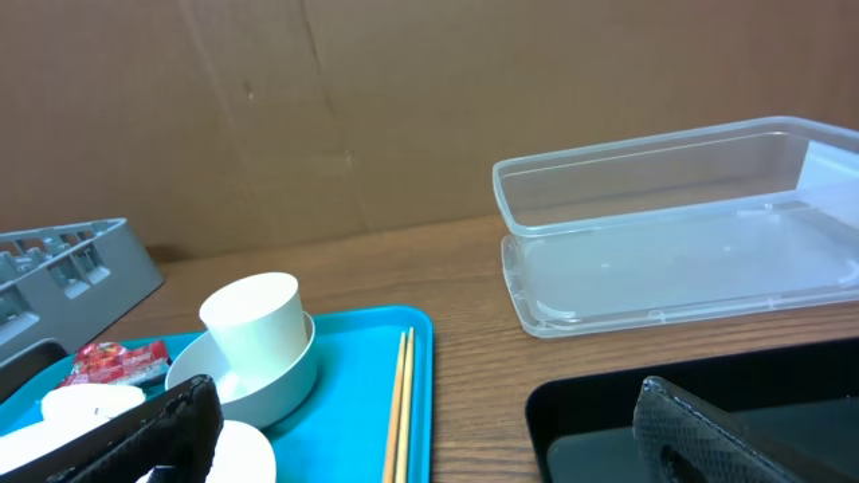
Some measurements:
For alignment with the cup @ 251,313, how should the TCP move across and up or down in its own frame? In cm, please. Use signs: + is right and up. -13.8, -12.3
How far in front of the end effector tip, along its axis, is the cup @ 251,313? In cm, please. 21.4
